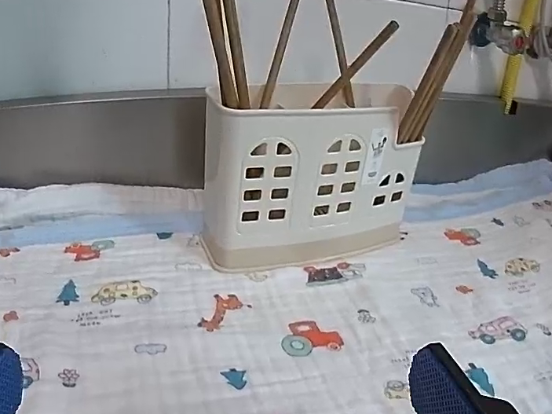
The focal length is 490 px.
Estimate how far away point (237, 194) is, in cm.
37.1
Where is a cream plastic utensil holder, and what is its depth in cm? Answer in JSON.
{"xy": [303, 186], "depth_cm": 37.9}
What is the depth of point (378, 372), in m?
0.306
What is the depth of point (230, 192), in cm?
37.1
